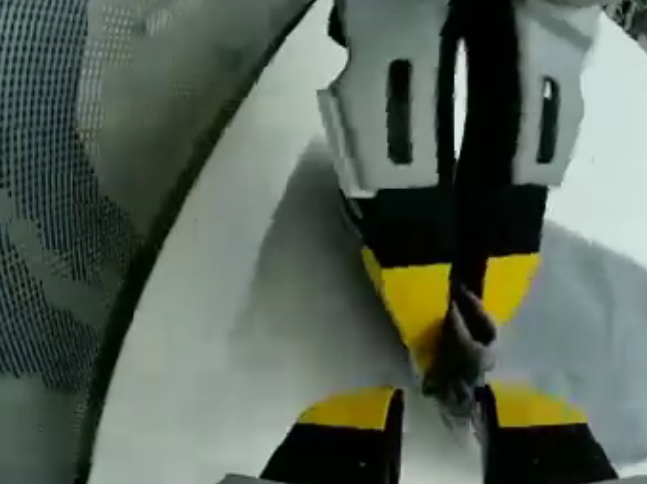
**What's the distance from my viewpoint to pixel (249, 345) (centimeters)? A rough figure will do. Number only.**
18

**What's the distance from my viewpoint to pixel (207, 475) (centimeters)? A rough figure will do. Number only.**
16

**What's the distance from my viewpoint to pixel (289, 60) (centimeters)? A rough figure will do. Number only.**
24

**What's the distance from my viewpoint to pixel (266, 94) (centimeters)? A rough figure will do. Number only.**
23

